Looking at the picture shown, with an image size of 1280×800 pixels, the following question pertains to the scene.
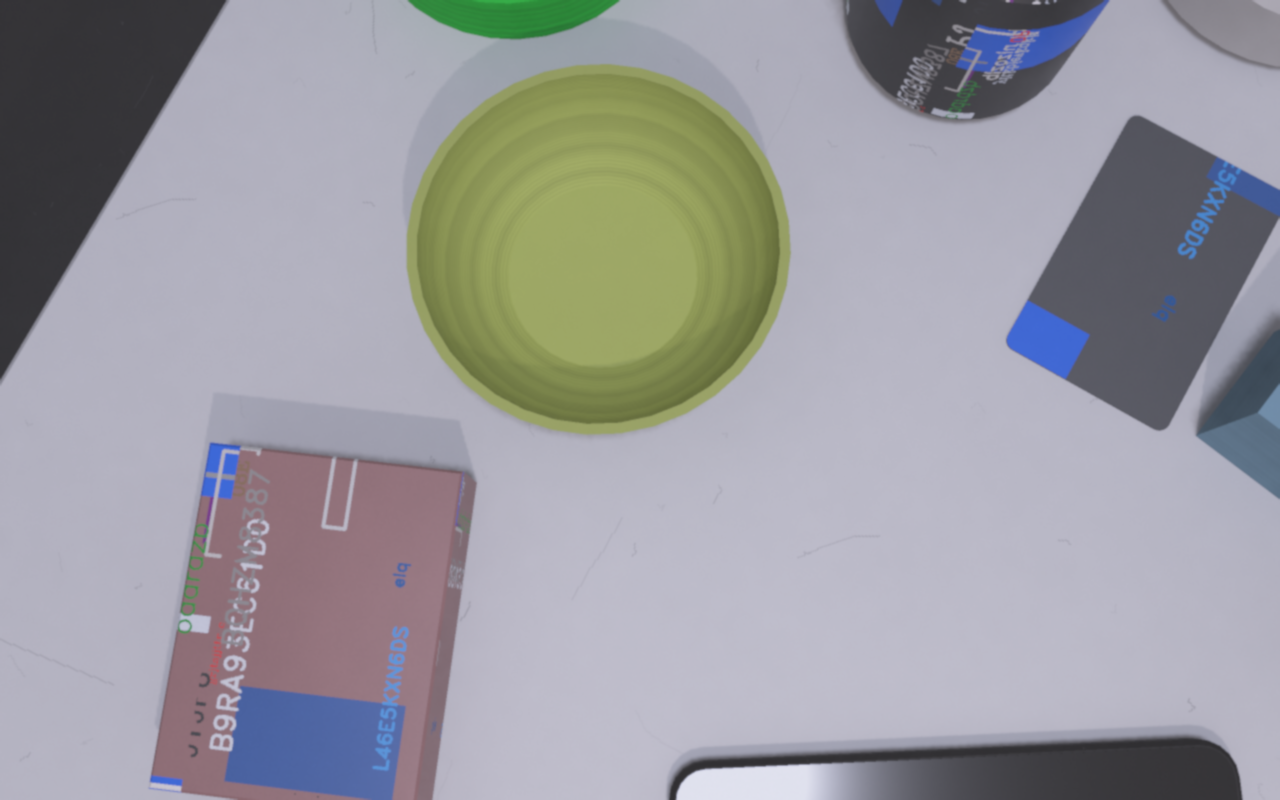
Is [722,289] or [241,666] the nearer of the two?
[241,666]

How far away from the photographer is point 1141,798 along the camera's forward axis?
36.1 centimetres

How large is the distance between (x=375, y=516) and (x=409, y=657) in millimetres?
39

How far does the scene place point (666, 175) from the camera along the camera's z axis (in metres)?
0.395

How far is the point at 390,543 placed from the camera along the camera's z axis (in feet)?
1.169

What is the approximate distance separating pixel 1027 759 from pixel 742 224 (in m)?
0.172

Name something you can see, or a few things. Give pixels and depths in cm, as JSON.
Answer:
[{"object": "bowl", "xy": [598, 249], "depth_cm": 39.6}, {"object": "box", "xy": [315, 629], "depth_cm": 35.2}]

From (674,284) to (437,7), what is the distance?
0.114m

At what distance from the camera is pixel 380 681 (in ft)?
1.147

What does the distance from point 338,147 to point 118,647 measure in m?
0.164

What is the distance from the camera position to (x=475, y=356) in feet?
1.225

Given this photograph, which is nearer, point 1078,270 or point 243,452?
point 243,452

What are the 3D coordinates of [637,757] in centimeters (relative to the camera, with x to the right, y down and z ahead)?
(-0.1, 10.2, 37.3)

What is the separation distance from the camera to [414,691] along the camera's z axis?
13.74 inches

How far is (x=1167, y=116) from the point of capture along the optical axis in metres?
0.405

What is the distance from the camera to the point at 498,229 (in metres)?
0.393

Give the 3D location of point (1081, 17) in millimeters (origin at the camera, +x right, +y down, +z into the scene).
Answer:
(116, -101, 342)

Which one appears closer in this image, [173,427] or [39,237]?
[173,427]
